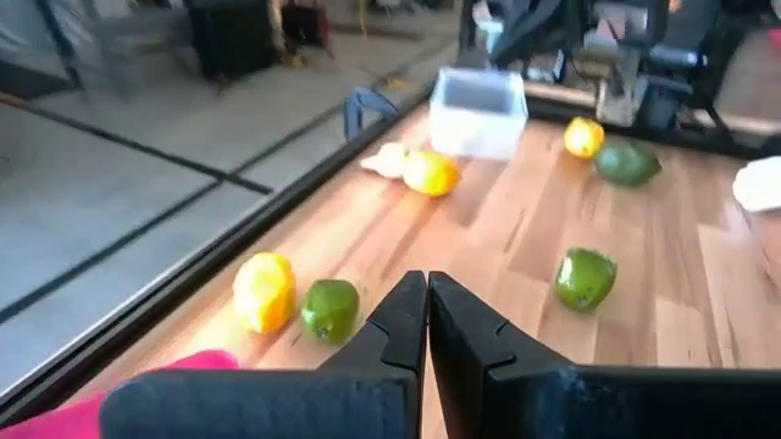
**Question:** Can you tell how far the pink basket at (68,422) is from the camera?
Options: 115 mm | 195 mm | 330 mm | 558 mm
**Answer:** 195 mm

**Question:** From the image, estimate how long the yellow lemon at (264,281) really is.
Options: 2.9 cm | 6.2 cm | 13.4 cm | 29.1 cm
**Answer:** 6.2 cm

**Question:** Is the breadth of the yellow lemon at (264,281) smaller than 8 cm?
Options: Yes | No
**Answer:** Yes

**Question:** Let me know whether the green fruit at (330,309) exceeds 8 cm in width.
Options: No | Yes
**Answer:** No

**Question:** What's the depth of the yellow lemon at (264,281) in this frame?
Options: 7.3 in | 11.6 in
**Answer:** 11.6 in

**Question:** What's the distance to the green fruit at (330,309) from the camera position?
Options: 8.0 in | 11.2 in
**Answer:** 11.2 in

